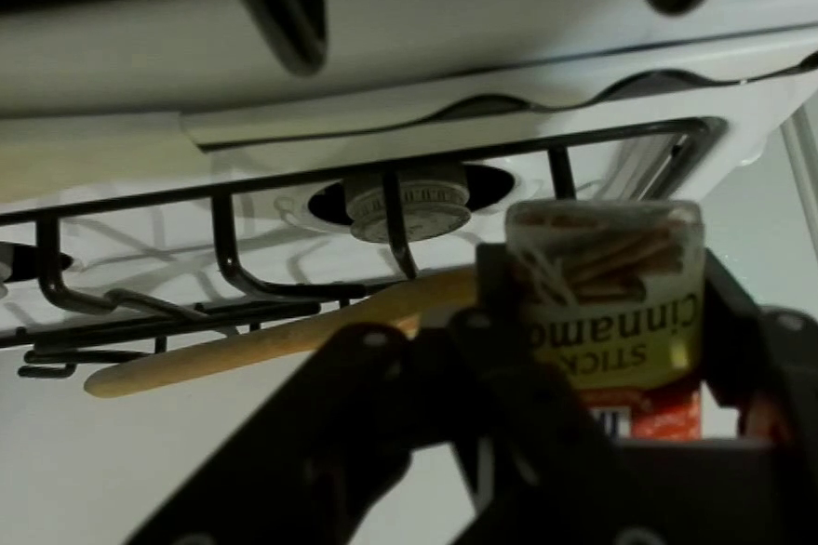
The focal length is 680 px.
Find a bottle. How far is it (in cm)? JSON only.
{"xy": [605, 323], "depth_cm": 14.3}
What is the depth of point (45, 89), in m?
0.14
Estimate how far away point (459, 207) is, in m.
0.31
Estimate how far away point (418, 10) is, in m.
0.14
